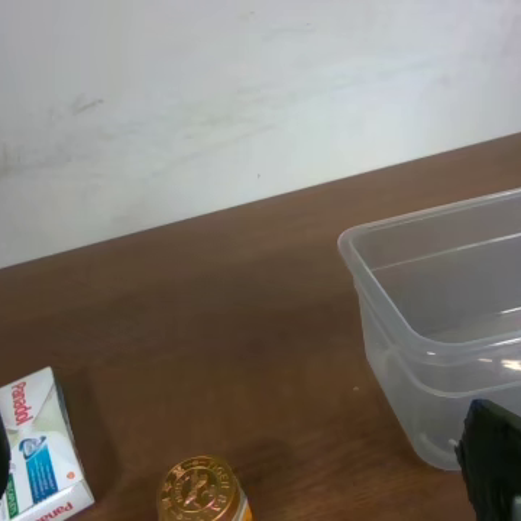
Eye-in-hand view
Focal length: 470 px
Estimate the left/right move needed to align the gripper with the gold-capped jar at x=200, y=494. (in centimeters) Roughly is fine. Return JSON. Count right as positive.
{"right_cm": -2}

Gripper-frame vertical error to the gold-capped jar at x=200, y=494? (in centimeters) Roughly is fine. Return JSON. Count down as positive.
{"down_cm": 12}

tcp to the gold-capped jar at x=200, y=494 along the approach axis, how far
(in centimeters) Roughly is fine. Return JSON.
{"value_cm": 8}

